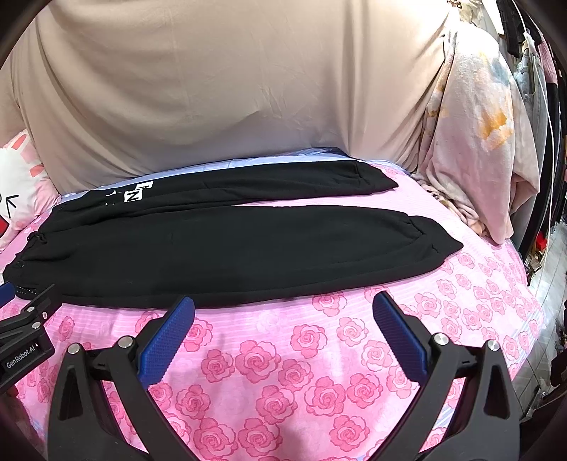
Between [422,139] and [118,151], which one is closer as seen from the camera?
[118,151]

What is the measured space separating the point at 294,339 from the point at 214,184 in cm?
32.1

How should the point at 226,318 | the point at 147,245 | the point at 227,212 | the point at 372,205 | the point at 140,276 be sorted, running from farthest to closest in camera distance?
the point at 372,205
the point at 227,212
the point at 147,245
the point at 140,276
the point at 226,318

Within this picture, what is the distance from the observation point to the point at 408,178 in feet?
1.704

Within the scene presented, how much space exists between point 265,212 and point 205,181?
170 mm

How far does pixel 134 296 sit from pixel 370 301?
0.269 m

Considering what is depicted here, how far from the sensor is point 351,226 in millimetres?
312

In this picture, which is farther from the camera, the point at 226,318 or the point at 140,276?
the point at 140,276

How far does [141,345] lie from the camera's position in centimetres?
6.3

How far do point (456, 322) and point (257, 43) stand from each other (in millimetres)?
594

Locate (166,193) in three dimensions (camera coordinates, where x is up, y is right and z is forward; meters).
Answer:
(0.072, -0.231, 0.383)

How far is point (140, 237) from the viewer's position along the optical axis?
0.904 feet

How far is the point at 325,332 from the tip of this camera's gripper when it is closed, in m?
0.098

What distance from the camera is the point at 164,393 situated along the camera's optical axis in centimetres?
12.7

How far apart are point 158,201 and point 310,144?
444 mm

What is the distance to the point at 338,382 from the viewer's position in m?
0.152

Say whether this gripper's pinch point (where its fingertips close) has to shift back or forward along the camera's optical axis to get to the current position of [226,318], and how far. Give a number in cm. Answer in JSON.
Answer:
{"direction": "forward", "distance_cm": 6.7}

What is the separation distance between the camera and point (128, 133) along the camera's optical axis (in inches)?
15.98

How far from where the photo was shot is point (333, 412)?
12.8cm

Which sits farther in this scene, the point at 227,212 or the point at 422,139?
the point at 422,139

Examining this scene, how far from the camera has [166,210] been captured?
1.098 ft

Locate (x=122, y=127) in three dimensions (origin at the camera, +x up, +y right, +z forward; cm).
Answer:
(25.4, -39.7, 38.7)

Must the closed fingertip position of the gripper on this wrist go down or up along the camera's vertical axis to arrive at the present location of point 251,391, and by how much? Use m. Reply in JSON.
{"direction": "down", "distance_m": 0.095}

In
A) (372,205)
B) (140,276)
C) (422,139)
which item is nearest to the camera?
(140,276)

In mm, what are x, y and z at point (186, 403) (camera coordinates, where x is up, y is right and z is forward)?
(-142, -80, 125)

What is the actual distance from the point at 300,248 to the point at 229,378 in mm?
173

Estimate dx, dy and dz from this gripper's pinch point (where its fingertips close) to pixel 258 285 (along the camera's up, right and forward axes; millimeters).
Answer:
(-21, -27, 94)
